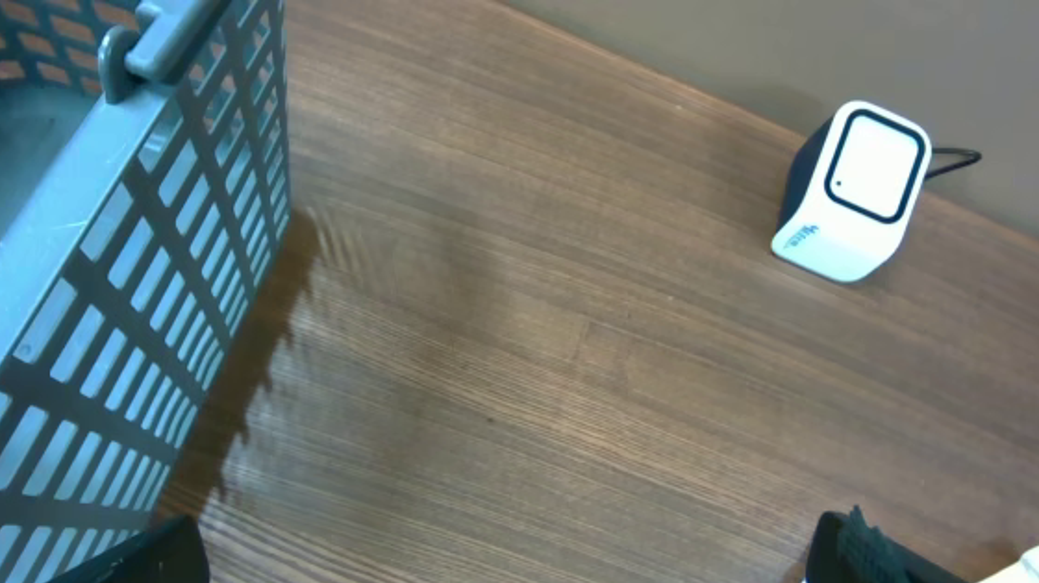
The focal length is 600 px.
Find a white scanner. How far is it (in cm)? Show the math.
Pixel: (862, 163)
Opposite edges: (820, 275), (880, 108)
Apparent size = sqrt((880 - 820)^2 + (275 - 108)^2) = 177 px
True size ≈ 14.3 cm
Depth = focal length * true size / apparent size = 600 * 14.3 / 177 = 48.5 cm
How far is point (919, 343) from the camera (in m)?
0.53
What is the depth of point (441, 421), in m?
0.43
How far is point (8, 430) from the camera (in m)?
0.18
